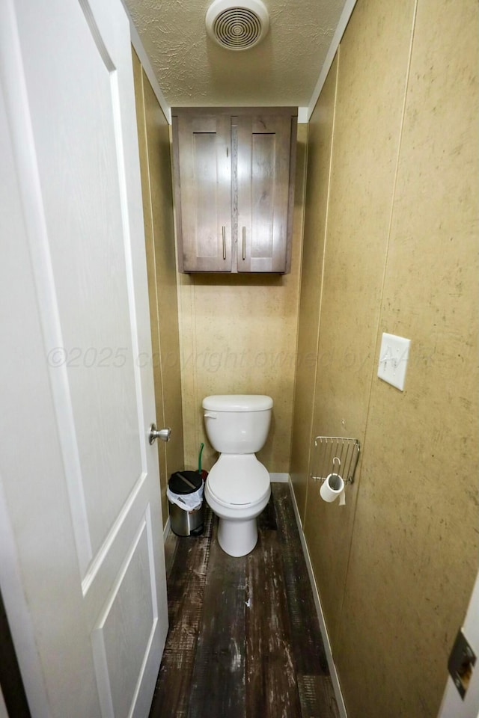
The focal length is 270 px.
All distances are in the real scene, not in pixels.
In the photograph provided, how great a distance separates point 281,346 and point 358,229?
1027mm

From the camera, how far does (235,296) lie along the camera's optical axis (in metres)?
1.76

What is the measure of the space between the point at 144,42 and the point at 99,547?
1.78 m

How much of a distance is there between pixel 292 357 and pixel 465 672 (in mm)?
1563

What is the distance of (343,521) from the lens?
95 cm

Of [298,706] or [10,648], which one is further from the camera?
[298,706]

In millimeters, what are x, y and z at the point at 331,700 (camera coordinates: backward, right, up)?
(-951, 329, -1215)

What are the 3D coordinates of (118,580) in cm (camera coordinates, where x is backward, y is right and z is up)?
(-68, -31, -56)

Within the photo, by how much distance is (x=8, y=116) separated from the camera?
357 mm

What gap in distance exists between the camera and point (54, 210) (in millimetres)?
448

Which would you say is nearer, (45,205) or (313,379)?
(45,205)

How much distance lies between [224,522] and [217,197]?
1.77 metres

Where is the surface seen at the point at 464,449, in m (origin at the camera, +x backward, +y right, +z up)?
(-0.44, 0.37, -0.15)

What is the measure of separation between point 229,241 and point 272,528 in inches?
68.1

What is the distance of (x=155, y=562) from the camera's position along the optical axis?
0.95 m

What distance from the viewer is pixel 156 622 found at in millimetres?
953

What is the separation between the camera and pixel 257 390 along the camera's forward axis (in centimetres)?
189

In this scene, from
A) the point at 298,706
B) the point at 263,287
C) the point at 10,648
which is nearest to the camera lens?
the point at 10,648

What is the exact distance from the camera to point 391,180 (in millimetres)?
669

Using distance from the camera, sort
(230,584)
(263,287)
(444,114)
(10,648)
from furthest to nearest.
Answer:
(263,287) → (230,584) → (444,114) → (10,648)

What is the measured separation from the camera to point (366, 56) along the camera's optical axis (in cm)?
80

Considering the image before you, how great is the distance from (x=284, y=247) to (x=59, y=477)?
1424mm

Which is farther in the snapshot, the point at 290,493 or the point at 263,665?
the point at 290,493
